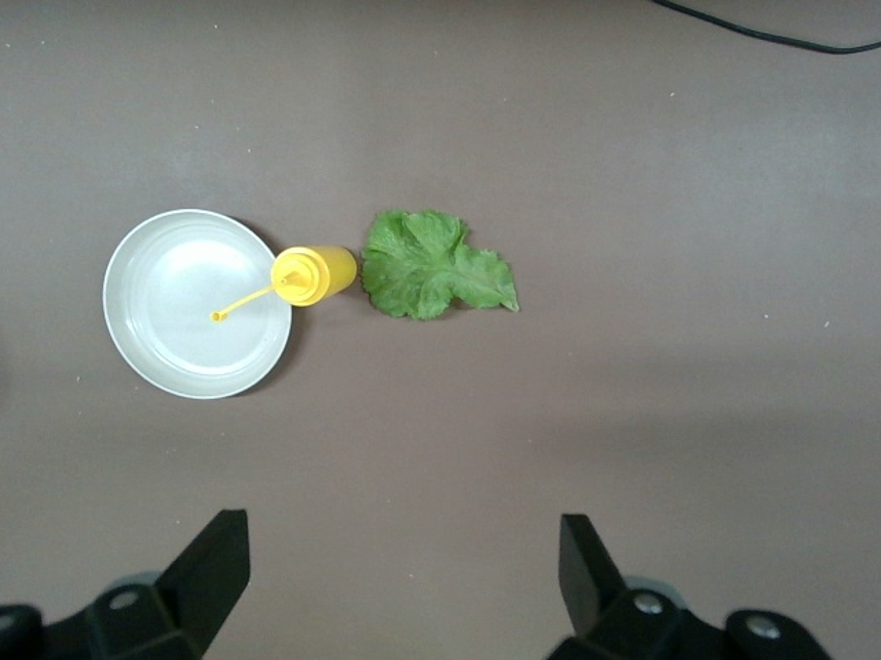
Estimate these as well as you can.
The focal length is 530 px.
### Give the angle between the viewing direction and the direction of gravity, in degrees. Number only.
9

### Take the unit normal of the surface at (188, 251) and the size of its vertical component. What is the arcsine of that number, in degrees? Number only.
84

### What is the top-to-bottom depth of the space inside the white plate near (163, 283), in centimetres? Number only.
2

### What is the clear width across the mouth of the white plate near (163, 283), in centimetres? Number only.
18

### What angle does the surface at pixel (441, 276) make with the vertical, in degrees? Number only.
68

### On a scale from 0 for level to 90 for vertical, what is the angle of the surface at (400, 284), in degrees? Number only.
4

